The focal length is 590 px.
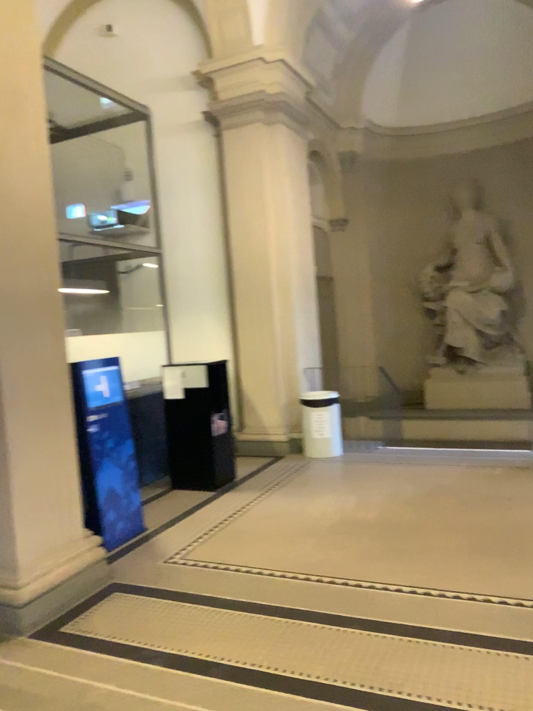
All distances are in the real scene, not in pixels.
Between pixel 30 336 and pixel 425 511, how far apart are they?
124 inches

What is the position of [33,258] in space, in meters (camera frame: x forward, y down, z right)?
(3.54, -0.53, -1.38)

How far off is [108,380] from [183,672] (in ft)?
7.40

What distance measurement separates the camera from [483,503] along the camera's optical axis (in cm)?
474

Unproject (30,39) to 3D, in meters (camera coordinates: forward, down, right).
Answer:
(3.51, -1.83, -1.39)

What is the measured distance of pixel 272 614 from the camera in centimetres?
317

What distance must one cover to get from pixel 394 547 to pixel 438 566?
15.4 inches

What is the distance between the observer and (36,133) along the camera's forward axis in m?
3.48

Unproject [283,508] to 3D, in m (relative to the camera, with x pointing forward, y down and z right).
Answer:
(4.92, 1.33, 0.15)

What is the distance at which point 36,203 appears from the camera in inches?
138

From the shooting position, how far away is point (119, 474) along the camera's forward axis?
14.7ft

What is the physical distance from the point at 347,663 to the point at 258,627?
548 mm

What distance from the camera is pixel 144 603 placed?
339cm

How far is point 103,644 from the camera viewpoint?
117 inches

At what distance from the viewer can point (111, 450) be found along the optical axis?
444cm

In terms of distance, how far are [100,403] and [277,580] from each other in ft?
5.90

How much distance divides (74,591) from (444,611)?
2131 millimetres

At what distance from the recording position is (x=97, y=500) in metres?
4.40
